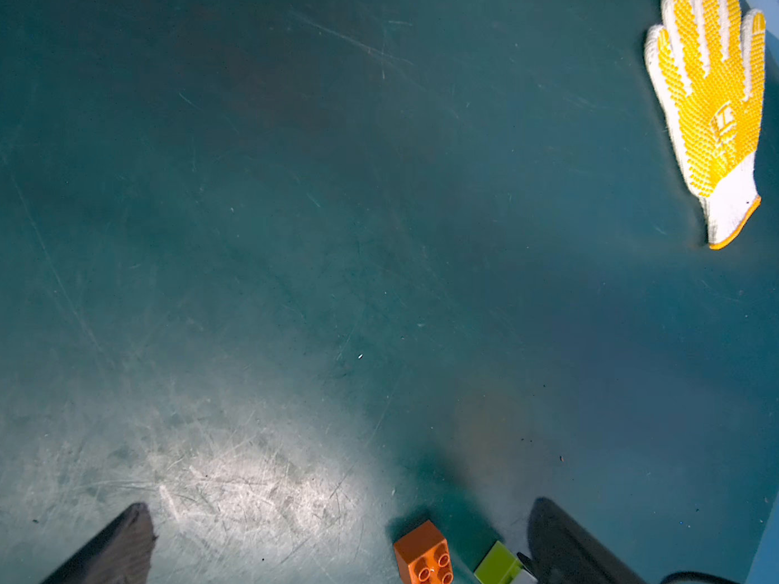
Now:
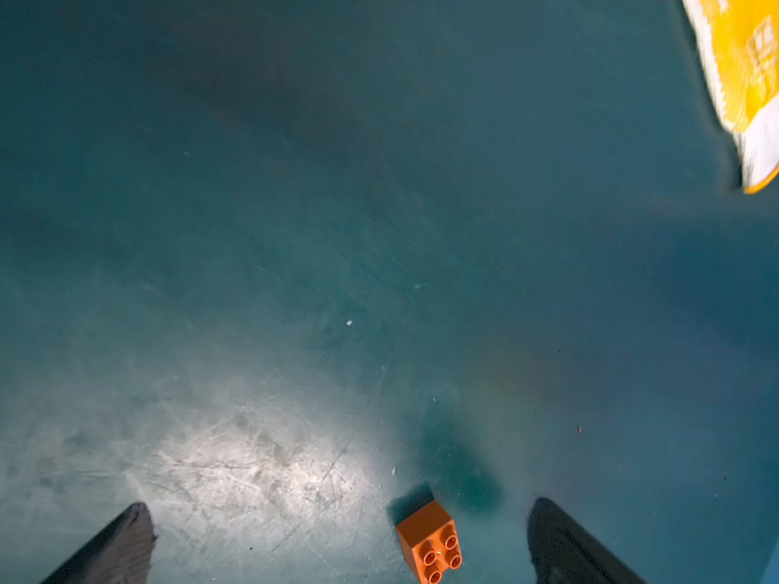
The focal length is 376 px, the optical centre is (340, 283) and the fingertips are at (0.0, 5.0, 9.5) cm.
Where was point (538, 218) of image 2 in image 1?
[527, 267]
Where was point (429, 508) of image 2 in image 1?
[424, 527]
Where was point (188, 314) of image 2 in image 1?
[224, 346]
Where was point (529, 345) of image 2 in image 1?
[517, 380]
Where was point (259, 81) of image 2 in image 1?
[295, 150]
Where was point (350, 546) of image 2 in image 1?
[351, 561]
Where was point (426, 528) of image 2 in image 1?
[421, 546]
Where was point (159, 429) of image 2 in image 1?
[191, 446]
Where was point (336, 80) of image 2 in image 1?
[359, 149]
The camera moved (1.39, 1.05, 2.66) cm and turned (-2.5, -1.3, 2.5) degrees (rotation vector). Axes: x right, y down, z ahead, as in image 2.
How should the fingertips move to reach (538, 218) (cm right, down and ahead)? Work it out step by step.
Match in image 1: (527, 267)
Lens distortion: small, but non-square pixels can throw off triangulation
Depth ≈ 23.8 cm
Right of the camera ≈ 12.6 cm
Down from the camera ≈ -3.9 cm
From the fingertips = (right, down, depth) − fingertips = (12.6, -3.9, 23.8) − (0.0, 5.0, 9.5) = (12.6, -8.9, 14.3) cm
If I closed now, would that point be between the fingertips? no
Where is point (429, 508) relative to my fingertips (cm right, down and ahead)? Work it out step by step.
Match in image 1: (424, 527)
Lens distortion: small, but non-square pixels can throw off triangulation
Depth ≈ 24.3 cm
Right of the camera ≈ 5.8 cm
Down from the camera ≈ 13.5 cm
From the fingertips = (right, down, depth) − fingertips = (5.8, 13.5, 24.3) − (0.0, 5.0, 9.5) = (5.8, 8.5, 14.8) cm
If I closed now, would that point be between the fingertips? no
